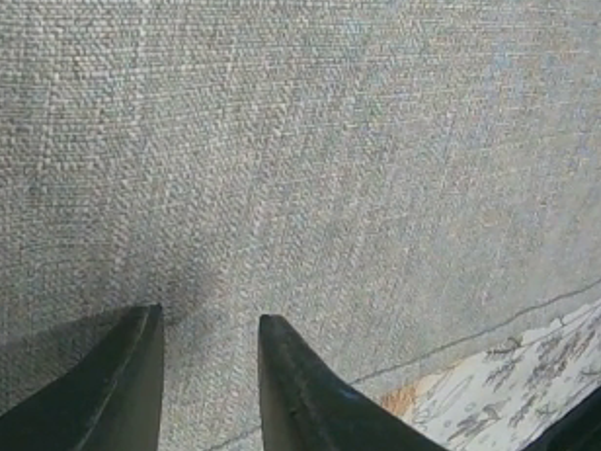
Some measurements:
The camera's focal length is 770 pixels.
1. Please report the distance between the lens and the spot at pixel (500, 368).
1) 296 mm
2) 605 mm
1
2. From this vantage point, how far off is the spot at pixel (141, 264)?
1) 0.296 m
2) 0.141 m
2
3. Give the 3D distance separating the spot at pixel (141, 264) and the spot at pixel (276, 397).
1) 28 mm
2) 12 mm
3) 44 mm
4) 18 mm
3
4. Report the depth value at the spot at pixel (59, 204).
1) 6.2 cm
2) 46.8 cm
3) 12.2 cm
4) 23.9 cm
3
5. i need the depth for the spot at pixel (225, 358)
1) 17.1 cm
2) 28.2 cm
1
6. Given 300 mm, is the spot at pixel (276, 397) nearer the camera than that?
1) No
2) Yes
2
